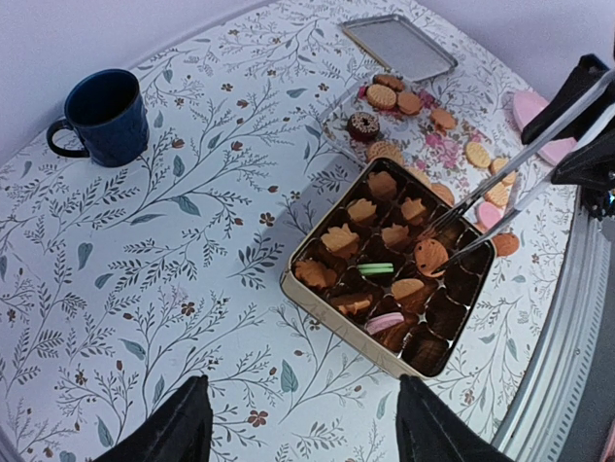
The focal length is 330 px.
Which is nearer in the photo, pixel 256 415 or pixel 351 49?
pixel 256 415

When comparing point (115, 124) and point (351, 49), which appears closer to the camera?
point (115, 124)

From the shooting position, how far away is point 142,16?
0.376 metres

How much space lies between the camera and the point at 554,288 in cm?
40.5

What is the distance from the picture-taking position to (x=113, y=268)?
305 mm

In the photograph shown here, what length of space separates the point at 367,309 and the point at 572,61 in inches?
30.71

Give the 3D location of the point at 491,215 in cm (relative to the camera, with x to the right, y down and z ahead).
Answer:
(25.8, -2.1, 41.8)

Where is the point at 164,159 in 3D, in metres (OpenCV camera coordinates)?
(-0.171, -0.085, 0.366)

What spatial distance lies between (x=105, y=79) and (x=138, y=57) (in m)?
0.159

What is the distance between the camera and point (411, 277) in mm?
324

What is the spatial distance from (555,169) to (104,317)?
0.406 metres

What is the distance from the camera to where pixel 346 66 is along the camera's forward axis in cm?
49.5

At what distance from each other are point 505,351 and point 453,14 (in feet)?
2.587

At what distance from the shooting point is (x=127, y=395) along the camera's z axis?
26.0 centimetres

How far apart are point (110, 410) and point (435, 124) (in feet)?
1.849

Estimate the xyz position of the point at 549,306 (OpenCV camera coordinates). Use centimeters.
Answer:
(35.6, 11.3, 39.1)

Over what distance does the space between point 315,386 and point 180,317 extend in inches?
5.85

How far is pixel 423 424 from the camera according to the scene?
0.235 feet

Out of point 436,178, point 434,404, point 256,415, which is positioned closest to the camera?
point 434,404

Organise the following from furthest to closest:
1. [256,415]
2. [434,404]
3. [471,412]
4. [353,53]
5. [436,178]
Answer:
1. [353,53]
2. [436,178]
3. [471,412]
4. [256,415]
5. [434,404]

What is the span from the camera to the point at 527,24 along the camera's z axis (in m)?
0.562

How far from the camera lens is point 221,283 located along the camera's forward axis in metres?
0.324

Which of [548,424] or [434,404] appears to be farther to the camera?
[548,424]
